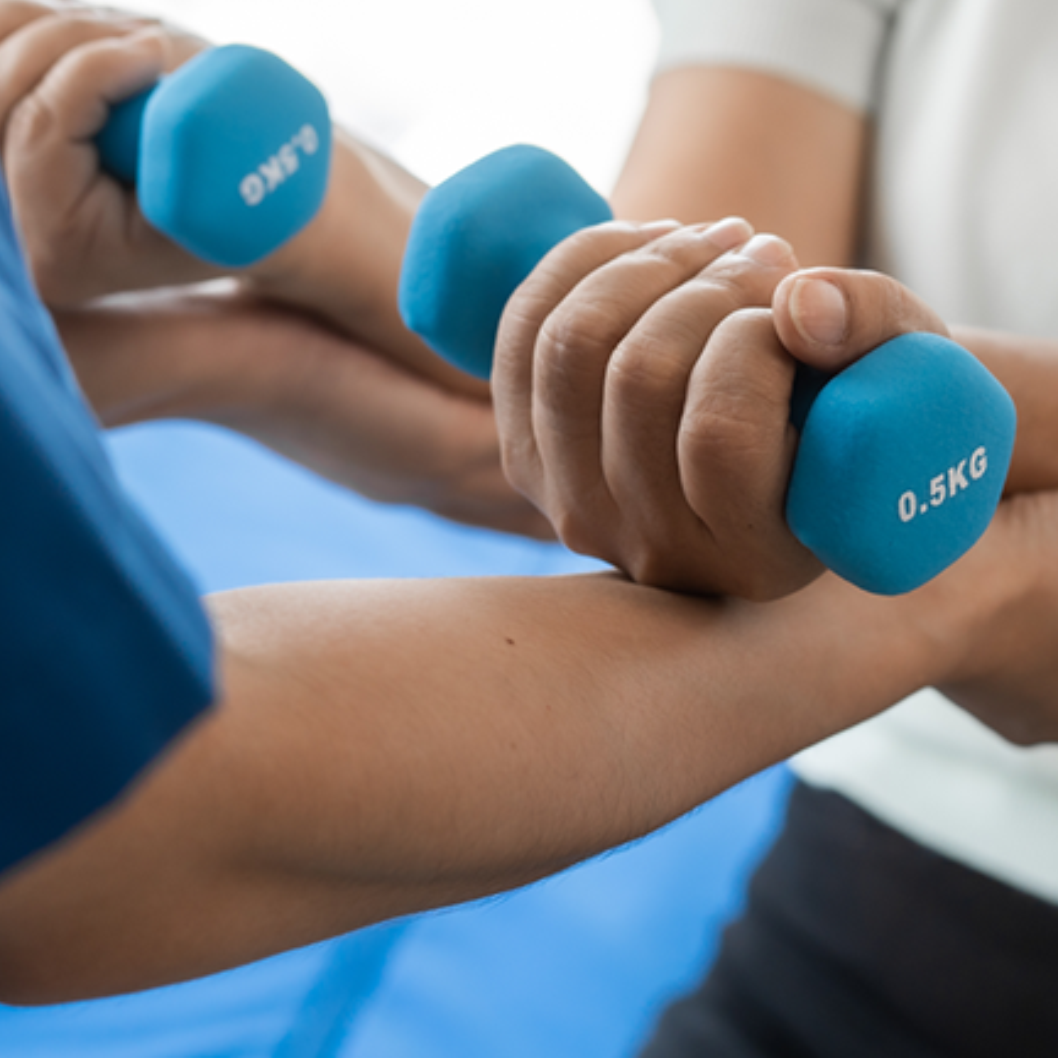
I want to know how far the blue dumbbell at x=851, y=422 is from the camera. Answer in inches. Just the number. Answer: 15.0
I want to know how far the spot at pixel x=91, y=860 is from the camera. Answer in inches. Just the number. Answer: 13.6
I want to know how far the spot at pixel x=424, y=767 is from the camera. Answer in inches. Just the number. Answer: 14.7
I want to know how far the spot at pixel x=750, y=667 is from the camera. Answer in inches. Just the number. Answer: 17.4
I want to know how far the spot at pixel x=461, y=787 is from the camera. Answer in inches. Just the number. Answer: 14.9
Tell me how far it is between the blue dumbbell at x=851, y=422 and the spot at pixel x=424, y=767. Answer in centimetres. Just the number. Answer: 11.5
